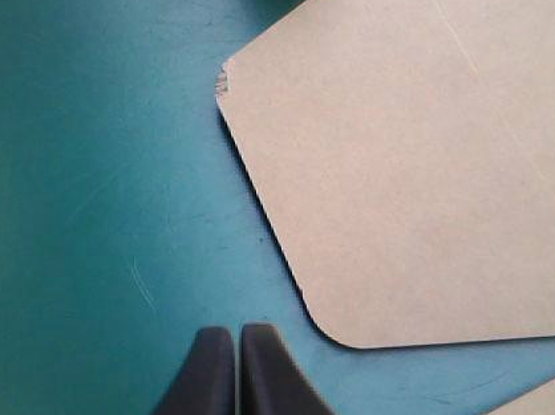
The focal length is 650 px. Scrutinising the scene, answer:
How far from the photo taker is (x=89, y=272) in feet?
0.754

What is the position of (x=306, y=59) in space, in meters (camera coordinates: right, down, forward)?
(0.011, -0.060, 0.264)

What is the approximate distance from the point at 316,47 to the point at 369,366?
5.00 inches

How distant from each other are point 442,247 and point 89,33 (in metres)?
0.163

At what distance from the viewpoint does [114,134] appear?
250mm

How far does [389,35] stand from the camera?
0.881ft

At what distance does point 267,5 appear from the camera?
273mm

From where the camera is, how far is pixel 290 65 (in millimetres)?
263

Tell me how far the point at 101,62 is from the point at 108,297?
0.098m

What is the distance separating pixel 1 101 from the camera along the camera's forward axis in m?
0.255

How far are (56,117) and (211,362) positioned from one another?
0.181 m

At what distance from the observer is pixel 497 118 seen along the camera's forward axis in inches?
10.05

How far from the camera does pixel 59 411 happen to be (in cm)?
21.3

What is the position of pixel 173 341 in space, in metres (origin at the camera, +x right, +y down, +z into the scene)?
(-0.035, 0.046, 0.222)

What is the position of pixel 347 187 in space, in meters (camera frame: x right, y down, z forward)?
(0.025, -0.007, 0.244)

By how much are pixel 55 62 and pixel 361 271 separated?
14.8 cm

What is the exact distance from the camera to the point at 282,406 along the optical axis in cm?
8.8

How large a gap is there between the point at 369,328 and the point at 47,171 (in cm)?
13.1
